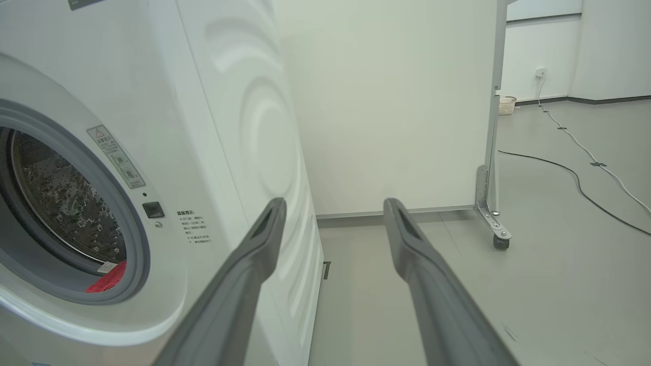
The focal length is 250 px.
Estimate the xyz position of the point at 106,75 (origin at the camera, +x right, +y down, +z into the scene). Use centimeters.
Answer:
(-21.3, -12.2, 22.9)

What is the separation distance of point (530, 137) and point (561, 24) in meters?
1.86

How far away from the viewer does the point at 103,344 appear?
1.406 feet

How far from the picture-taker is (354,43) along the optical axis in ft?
2.47

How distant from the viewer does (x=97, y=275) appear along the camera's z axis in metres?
0.47

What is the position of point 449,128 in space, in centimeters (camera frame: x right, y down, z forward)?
(40.8, -24.8, 83.1)

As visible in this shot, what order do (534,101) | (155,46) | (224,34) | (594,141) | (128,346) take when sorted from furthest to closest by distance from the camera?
(534,101), (594,141), (128,346), (224,34), (155,46)

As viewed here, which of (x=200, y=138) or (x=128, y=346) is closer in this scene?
(x=200, y=138)

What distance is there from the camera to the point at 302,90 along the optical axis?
82.8cm

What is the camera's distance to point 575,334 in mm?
534

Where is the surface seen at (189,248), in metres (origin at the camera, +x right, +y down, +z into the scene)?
(-0.171, 0.056, 0.307)

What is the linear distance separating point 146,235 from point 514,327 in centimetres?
77.5

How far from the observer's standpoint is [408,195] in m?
0.95

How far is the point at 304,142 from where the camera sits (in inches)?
35.66

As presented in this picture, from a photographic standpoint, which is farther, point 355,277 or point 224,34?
point 355,277

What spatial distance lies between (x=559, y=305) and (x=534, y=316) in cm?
8.1

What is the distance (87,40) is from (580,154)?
2.07m

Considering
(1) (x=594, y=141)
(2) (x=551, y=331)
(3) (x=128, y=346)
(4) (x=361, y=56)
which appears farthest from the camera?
(1) (x=594, y=141)

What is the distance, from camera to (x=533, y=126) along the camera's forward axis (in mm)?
2050

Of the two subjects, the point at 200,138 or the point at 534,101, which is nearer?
the point at 200,138

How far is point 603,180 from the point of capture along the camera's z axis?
1.10 metres

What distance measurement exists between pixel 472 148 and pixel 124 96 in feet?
3.06

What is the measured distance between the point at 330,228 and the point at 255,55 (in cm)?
76.9
